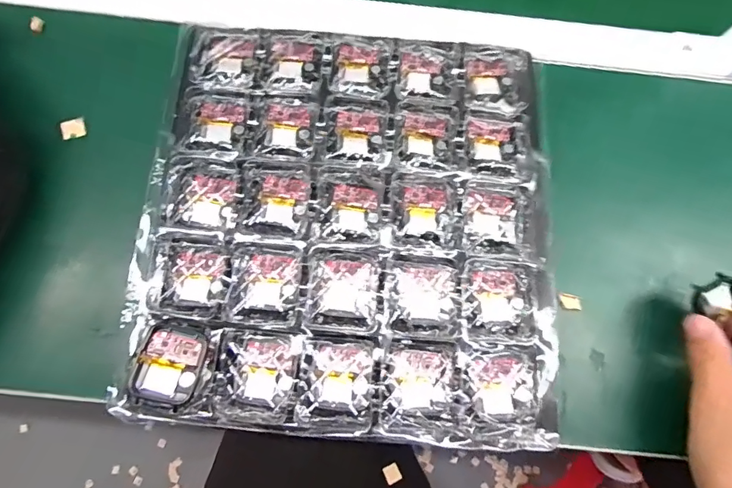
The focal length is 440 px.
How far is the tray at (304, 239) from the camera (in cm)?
30.1
